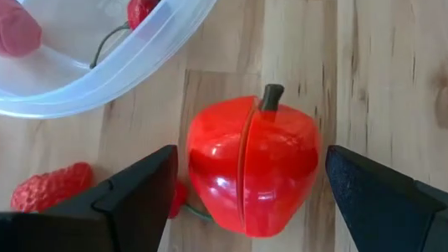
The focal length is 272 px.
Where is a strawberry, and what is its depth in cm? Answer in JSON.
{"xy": [51, 187], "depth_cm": 12.2}
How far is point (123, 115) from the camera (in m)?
0.151
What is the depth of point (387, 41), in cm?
15.9
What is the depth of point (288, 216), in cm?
11.2
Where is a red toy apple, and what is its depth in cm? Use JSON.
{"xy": [252, 164], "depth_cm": 10.1}
